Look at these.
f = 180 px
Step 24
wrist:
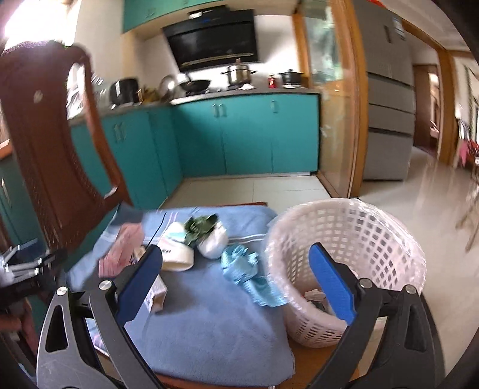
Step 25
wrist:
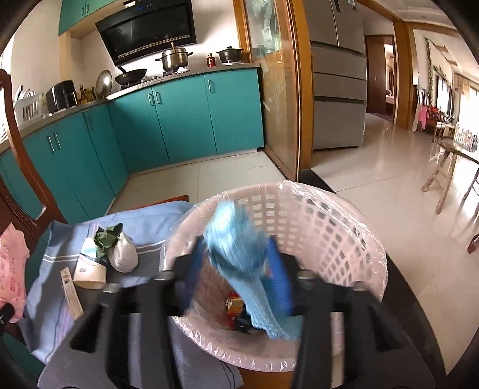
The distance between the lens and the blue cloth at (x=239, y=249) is 114 millimetres.
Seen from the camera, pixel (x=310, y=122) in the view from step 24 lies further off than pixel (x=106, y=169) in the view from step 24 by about 966 millimetres.
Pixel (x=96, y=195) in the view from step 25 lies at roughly 955 millimetres from the camera.
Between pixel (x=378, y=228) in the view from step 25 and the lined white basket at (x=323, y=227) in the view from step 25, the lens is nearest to the lined white basket at (x=323, y=227) in the view from step 25.
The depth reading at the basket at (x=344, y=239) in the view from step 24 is 364 millimetres.
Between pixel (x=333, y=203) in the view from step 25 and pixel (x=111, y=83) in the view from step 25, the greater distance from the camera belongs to pixel (x=111, y=83) in the view from step 25.
